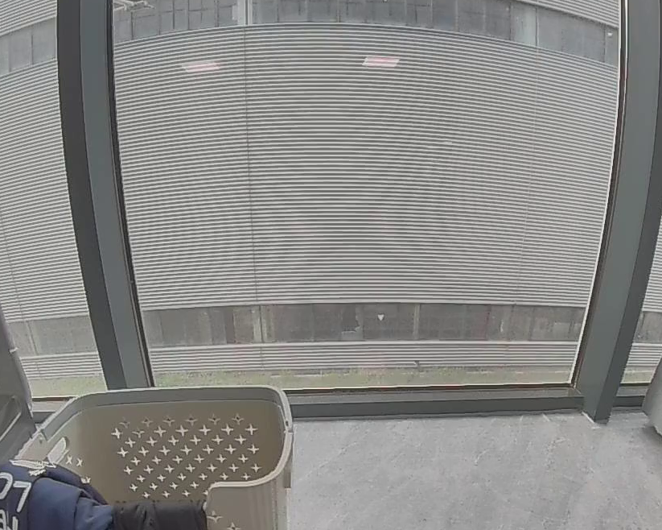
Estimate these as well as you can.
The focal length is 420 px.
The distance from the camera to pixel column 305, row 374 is 1.28 meters.
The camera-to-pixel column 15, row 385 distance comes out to 0.77 meters.
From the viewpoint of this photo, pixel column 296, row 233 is 1.20 meters away.
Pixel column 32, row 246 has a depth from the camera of 1.14 meters.
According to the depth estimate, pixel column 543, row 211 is 1.23 meters from the camera.
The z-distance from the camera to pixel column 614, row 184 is 1.19 meters.
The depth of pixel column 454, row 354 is 1.30 meters.
